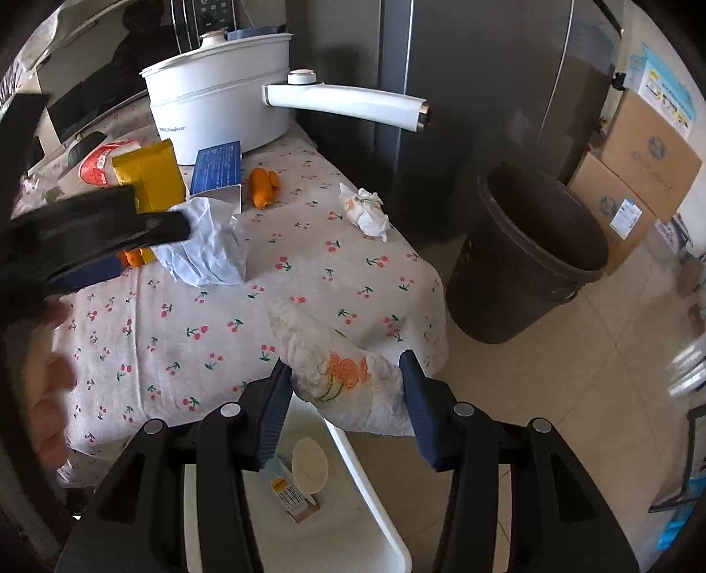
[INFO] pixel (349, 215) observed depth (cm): 24
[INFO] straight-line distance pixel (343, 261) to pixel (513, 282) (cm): 27
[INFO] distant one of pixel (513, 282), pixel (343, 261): pixel (513, 282)
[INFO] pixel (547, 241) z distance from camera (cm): 44
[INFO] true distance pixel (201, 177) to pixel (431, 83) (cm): 32
